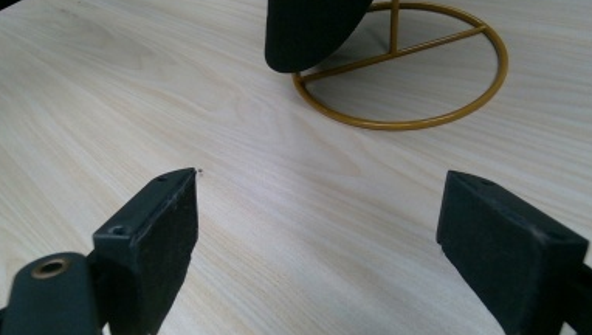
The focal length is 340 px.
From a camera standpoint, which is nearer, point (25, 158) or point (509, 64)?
point (509, 64)

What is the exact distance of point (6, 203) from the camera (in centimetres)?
23.4

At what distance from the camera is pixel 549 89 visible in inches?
8.76

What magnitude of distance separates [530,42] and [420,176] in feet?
0.497

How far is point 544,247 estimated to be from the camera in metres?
0.065

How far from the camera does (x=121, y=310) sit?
6.2cm

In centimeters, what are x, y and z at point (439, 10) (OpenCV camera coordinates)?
(12.5, -13.7, 29.4)

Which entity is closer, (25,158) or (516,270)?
(516,270)

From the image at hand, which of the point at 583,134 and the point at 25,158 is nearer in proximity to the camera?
the point at 583,134

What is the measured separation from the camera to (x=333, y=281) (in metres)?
0.168

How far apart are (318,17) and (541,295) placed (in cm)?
13.2

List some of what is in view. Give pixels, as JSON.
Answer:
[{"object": "ring", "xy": [422, 120]}]

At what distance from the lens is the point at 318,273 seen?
0.564 ft

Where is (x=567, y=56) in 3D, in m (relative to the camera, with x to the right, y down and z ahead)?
(0.189, -0.077, 0.238)

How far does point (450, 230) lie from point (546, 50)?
0.227 metres

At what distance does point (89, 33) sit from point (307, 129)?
319 mm

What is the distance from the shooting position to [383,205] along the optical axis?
0.190 meters

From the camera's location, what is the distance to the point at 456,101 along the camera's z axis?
0.746 ft
